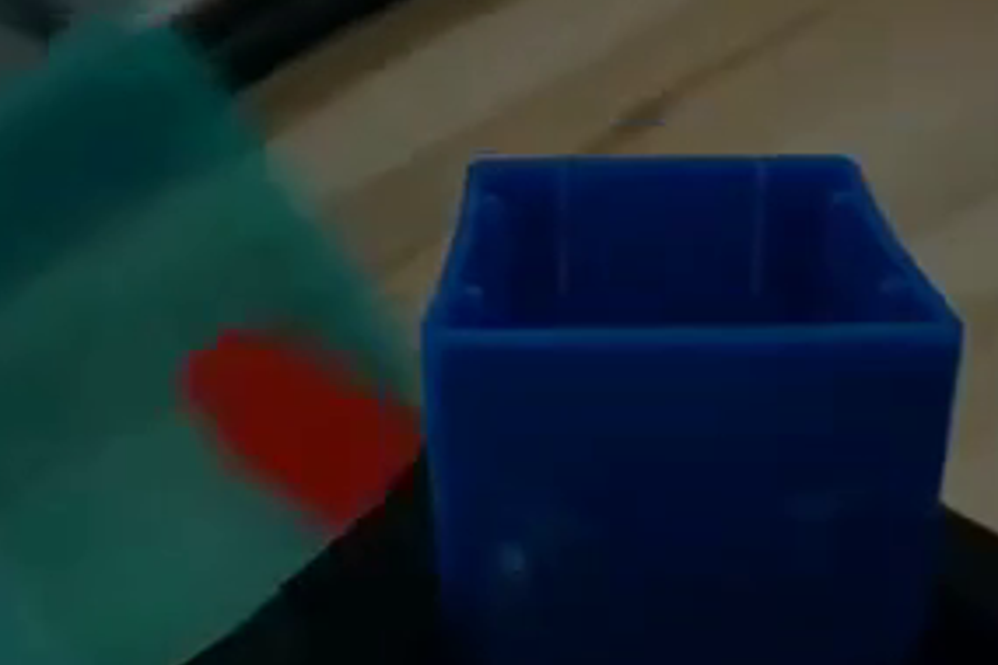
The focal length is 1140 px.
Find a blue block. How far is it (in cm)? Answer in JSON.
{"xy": [684, 502], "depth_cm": 6.9}
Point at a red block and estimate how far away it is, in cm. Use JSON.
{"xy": [292, 421], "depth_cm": 25.8}
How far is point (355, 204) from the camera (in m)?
0.303
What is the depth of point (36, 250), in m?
0.296
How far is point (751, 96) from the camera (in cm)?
30.5
